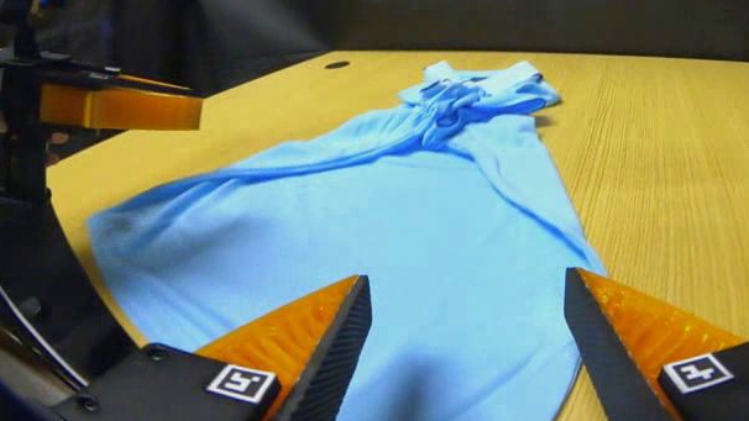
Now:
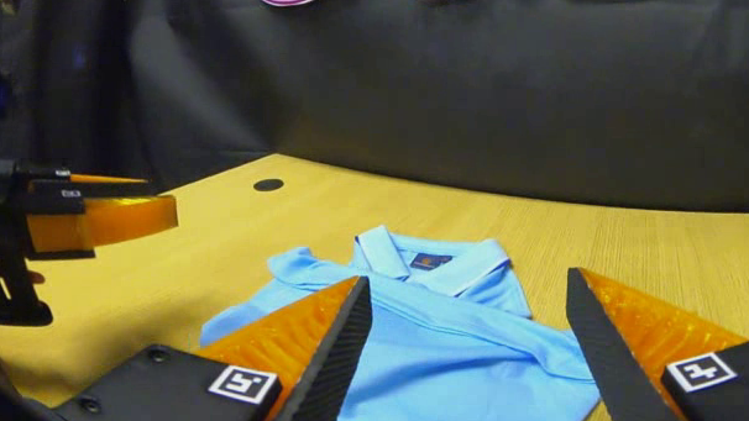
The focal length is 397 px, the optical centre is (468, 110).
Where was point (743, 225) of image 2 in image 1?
[722, 65]
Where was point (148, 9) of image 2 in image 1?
out of view
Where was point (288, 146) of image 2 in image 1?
[348, 38]
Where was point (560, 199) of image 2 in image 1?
[576, 53]
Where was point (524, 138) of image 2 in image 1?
[544, 5]
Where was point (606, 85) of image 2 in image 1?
out of view
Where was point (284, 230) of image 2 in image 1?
[364, 79]
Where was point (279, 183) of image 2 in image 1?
[346, 63]
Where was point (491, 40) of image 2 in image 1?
out of view
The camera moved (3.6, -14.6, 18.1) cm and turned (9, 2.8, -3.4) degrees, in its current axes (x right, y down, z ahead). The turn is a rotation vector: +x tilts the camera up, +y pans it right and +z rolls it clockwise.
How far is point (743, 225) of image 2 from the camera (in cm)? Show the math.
Same point in image 1: (722, 65)
Lens distortion: too large to triangulate
Depth by eye ≈ 42.5 cm
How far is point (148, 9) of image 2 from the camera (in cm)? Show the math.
Same point in image 1: out of view, so can't triangulate
Depth by eye ≈ 69.4 cm
